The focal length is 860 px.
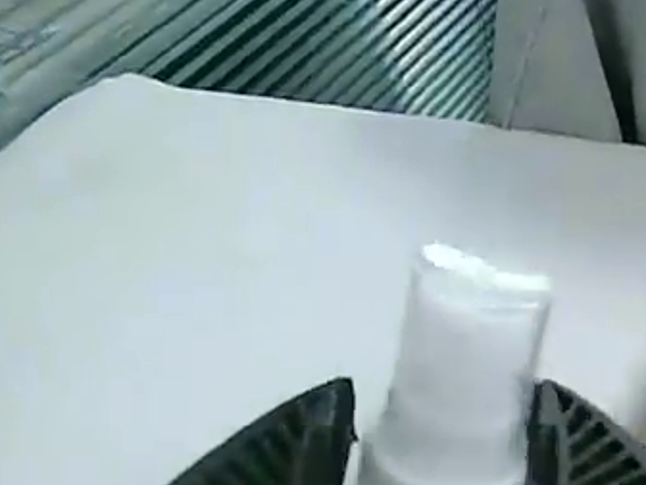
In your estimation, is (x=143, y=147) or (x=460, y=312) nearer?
(x=460, y=312)

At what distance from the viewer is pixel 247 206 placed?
0.57 meters

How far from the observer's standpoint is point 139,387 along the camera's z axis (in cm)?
47.0

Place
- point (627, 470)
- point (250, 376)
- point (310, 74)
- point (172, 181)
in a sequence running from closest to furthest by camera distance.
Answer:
point (627, 470)
point (250, 376)
point (172, 181)
point (310, 74)

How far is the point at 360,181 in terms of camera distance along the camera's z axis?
1.812 feet

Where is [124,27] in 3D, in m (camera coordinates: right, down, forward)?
(-0.185, -0.201, 0.853)

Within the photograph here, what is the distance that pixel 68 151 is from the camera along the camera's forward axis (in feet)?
2.32

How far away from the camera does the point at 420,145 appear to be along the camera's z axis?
0.56 metres

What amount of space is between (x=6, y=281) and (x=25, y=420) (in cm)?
13.9

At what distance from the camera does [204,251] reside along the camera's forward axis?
0.55 meters

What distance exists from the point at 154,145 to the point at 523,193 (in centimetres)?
30.3

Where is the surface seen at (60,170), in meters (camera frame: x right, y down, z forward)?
(-0.196, -0.054, 0.685)

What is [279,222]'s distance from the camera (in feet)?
1.79

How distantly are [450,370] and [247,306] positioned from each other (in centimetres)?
37.4

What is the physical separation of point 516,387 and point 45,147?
2.135ft

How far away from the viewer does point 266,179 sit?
587 mm

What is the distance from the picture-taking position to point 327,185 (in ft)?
1.84

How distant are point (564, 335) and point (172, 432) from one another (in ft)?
0.65

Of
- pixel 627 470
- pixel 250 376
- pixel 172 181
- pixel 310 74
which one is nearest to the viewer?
pixel 627 470

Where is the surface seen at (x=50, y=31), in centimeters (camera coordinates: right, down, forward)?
(-23.7, -18.5, 80.4)

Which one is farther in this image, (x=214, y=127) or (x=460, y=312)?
(x=214, y=127)

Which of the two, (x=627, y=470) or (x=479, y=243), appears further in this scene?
(x=479, y=243)

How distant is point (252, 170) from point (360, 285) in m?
0.16
